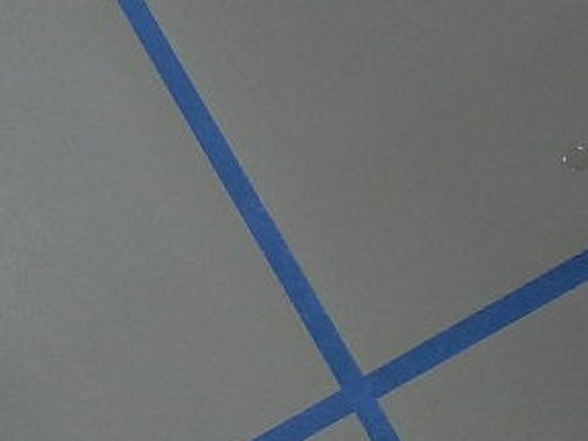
### Camera-to-spot at pixel (174, 141) range? Report lengths in cm.
It's roughly 38.7 centimetres from the lens.

### Depth reading at the spot at pixel (78, 344)? Report lengths in cm.
Maybe 39.6 centimetres.

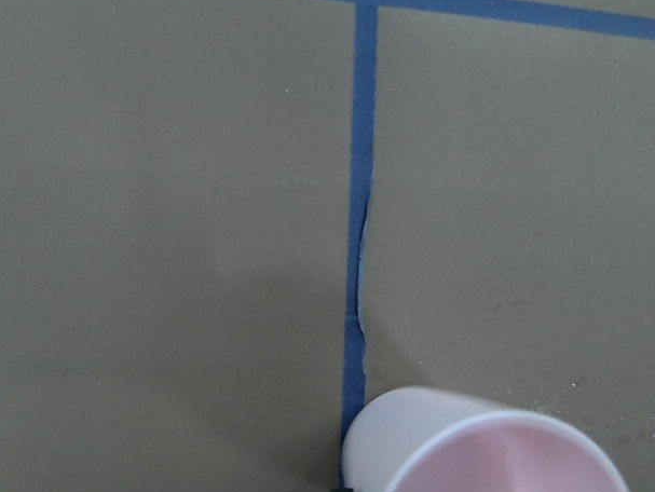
### Camera-to-spot at pixel (4, 12) range? Report lengths in cm.
It's roughly 18.9 centimetres from the lens.

### Depth reading at the spot at pixel (603, 50)? Report lengths in cm.
Maybe 23.4 centimetres.

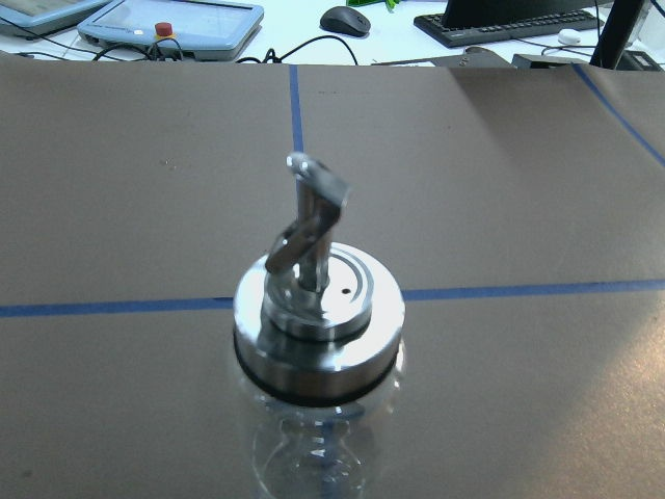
### Camera-to-spot at pixel (117, 281) range? Report lengths in cm.
It's roughly 35.6 centimetres from the lens.

### Depth reading at the spot at pixel (515, 391)? Report lengths in cm.
Maybe 31.2 centimetres.

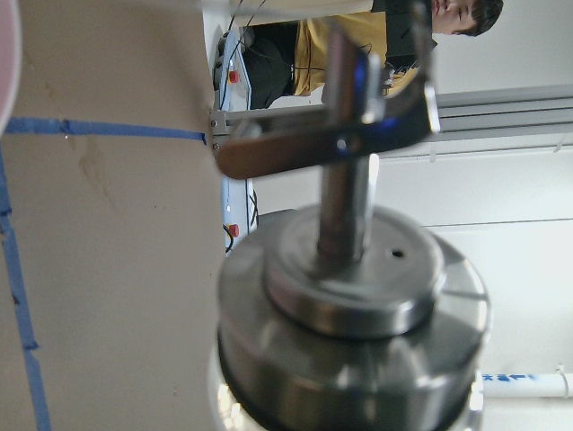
### Camera-to-spot at pixel (275, 51) range? Report lengths in cm.
It's roughly 150.3 centimetres from the lens.

### Depth reading at the spot at pixel (169, 218)? Report lengths in cm.
Maybe 44.6 centimetres.

